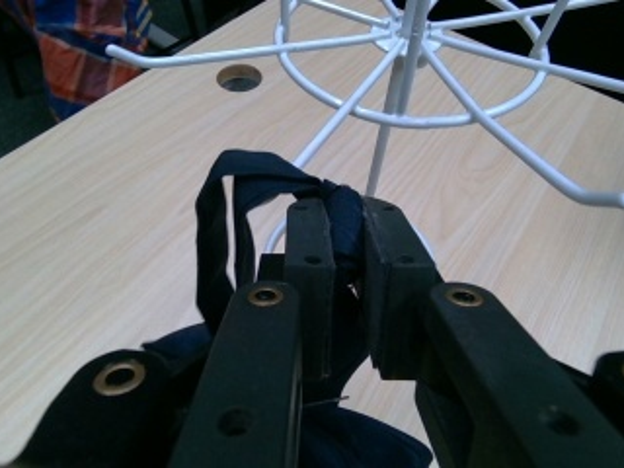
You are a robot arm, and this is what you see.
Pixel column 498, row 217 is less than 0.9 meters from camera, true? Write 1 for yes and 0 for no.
1
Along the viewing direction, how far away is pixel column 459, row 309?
about 0.072 meters
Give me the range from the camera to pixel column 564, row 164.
about 0.415 meters
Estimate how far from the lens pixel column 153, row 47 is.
about 1.399 meters
